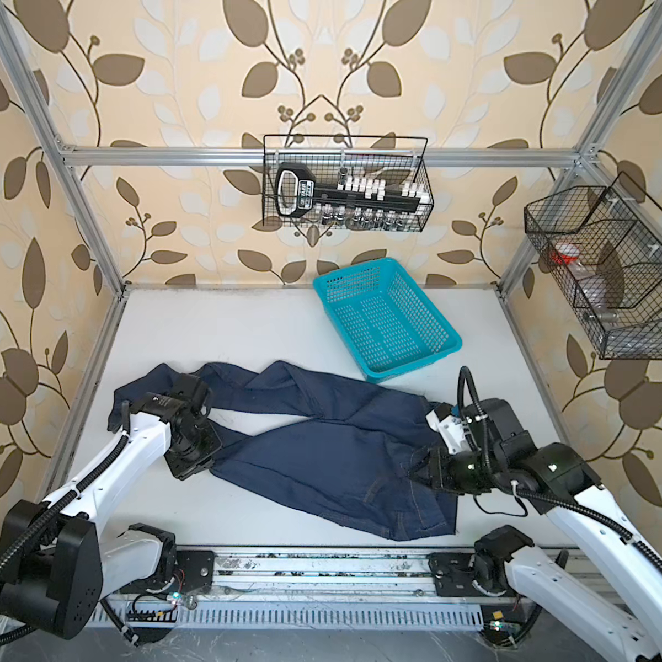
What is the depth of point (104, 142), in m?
0.929
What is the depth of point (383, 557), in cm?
78.3
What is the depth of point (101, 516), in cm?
44.6
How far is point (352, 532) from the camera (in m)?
0.805
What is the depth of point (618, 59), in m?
0.798
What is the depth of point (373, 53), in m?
0.791
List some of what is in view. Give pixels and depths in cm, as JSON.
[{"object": "aluminium frame back crossbar", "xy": [70, 158], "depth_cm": 93.1}, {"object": "black handled tool in basket", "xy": [295, 184], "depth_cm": 84.2}]
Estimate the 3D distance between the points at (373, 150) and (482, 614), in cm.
94.8
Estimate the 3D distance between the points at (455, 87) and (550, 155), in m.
0.287
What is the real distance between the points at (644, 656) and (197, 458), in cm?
64.6
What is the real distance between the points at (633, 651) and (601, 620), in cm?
4.5
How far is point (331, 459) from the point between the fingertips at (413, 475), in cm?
18.0
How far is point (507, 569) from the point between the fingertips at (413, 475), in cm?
18.9
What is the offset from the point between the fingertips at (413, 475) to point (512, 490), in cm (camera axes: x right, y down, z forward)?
6.5, -5.7, -20.7
